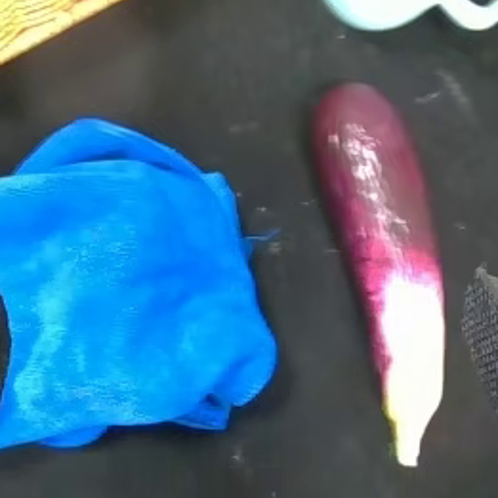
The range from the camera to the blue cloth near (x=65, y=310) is 0.232 meters.
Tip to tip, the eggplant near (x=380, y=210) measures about 0.151 meters.
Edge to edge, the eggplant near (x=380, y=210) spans 0.035 meters.
